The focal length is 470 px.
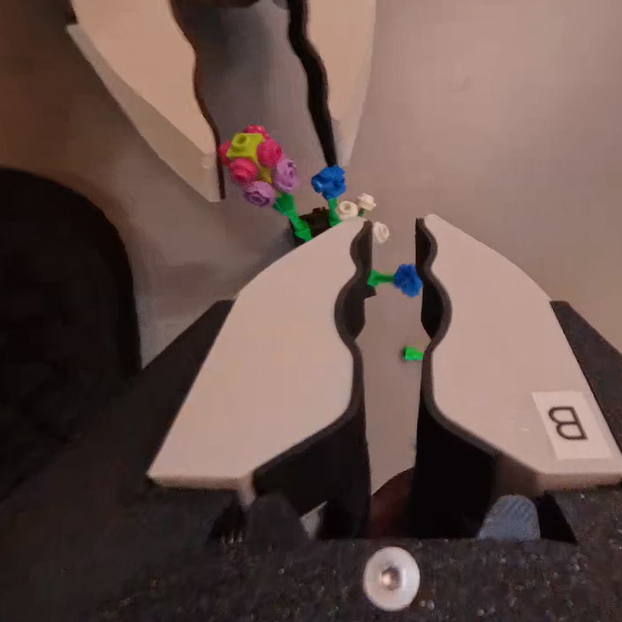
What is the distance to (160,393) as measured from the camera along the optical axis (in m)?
0.083

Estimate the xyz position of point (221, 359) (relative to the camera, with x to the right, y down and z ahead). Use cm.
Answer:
(-1.4, 0.7, 8.7)

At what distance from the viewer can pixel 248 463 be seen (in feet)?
0.233

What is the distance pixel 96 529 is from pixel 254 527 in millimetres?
19

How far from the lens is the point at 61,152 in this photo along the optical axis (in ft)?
0.643

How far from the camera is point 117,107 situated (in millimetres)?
196

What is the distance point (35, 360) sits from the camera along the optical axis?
18.4cm

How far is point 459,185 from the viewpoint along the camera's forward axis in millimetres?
205

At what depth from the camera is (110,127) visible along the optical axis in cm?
19.6

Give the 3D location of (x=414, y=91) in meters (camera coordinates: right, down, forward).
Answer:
(0.049, -0.102, 0.200)

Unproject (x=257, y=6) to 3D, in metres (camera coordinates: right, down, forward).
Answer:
(-0.021, -0.132, 0.195)

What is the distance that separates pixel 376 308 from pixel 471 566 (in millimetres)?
158

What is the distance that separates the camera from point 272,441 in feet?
0.241

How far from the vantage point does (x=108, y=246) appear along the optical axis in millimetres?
190
